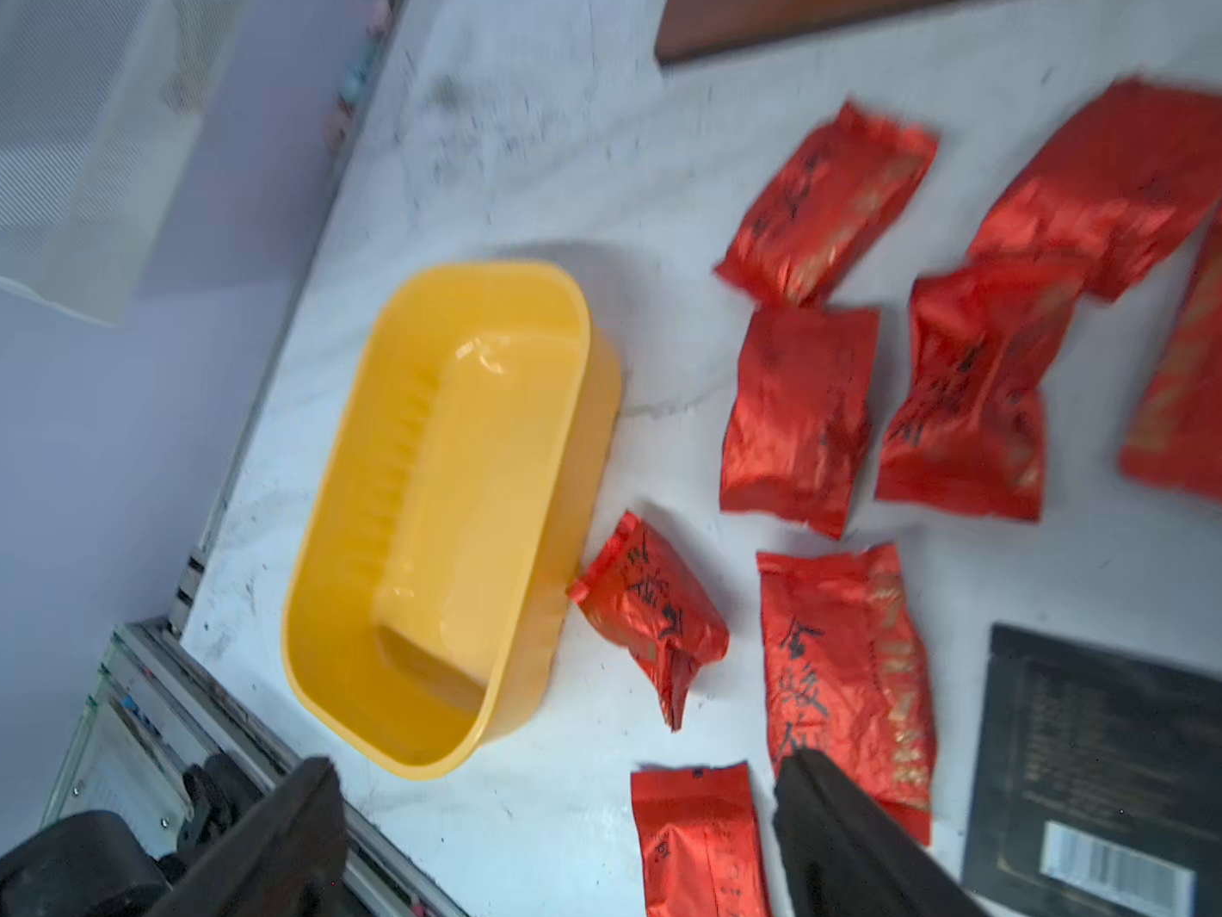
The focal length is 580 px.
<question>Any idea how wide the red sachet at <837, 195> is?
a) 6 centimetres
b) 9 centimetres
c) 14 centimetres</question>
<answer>a)</answer>
